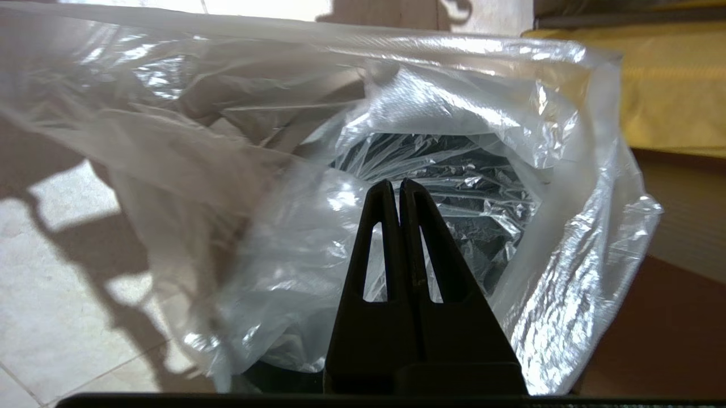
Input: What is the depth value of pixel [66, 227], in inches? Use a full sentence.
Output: Relative to the camera, pixel [66, 227] sits at a depth of 14.8 in.
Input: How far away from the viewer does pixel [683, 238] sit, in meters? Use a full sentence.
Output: The depth of pixel [683, 238] is 0.583 m.
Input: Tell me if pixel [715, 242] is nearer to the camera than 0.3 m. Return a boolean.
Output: False
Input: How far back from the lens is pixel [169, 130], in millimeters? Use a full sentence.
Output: From where the picture was taken, pixel [169, 130] is about 349 mm away.
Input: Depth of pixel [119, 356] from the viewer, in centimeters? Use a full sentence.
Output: Pixel [119, 356] appears at a camera distance of 44.2 cm.
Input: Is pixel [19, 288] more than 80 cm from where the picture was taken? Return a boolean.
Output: False
